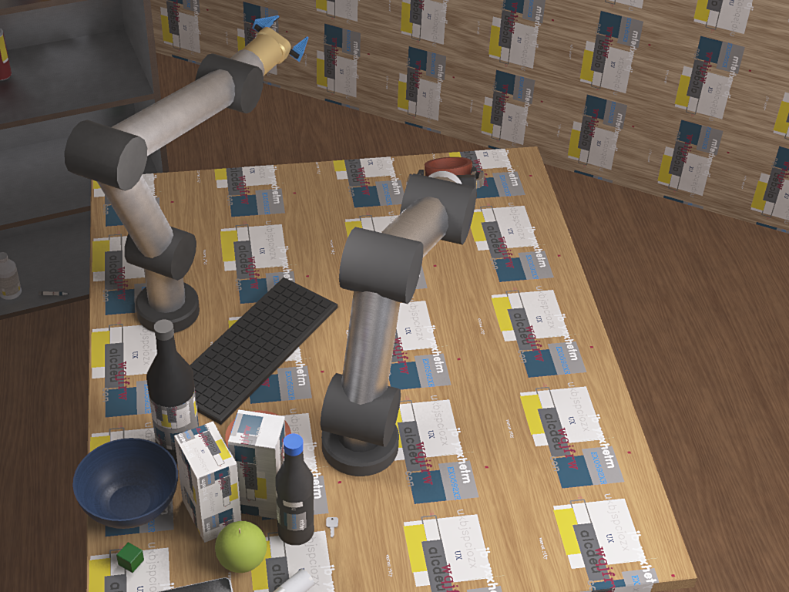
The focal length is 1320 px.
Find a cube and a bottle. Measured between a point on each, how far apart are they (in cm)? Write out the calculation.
Cube: at (130, 557), depth ≈ 209.8 cm
Bottle: at (170, 390), depth ≈ 213.9 cm
Offset across the image ≈ 26.8 cm
Depth offset = 213.9 - 209.8 = 4.1 cm
Straight-line distance = √(offset across the image² + depth offset²) = √(26.8² + 4.1²) = 27.1 cm
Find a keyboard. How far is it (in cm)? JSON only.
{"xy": [256, 347], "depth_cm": 244.9}
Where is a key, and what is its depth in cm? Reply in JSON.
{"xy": [332, 524], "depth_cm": 218.7}
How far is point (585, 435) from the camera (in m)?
2.346
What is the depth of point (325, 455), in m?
2.276
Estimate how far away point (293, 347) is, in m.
2.458
